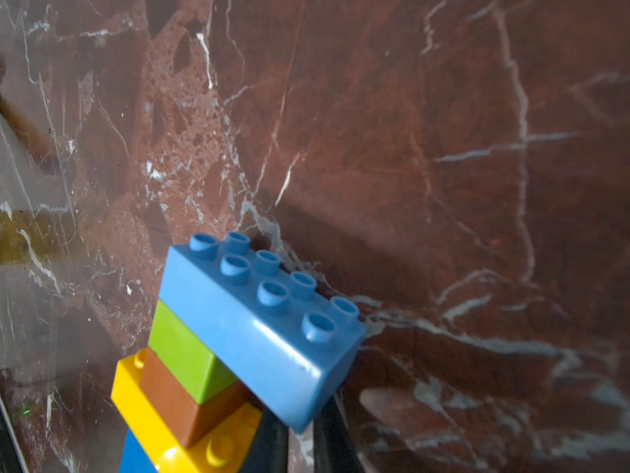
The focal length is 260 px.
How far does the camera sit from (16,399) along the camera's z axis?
0.288 metres

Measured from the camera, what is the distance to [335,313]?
0.079 metres

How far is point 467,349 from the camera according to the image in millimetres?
76

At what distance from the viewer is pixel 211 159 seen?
120 millimetres

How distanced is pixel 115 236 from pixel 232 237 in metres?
0.119

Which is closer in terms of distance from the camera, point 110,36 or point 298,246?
point 298,246

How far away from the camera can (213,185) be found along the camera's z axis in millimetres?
121

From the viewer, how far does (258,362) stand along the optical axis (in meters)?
0.070

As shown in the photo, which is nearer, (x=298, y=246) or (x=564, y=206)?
(x=564, y=206)

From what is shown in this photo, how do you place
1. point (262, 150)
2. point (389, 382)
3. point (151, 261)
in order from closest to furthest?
point (389, 382), point (262, 150), point (151, 261)

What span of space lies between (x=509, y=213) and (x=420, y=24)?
5.5 cm

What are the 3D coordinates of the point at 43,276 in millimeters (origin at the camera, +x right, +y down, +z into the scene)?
(-251, 35, 230)

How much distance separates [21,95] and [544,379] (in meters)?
0.420

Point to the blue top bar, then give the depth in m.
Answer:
(257, 311), 0.071 m

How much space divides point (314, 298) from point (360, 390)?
34 millimetres

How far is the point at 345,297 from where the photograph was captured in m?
0.092

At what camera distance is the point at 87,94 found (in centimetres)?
17.7

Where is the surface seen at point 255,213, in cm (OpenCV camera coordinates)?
(-2.5, -0.9, 10.9)
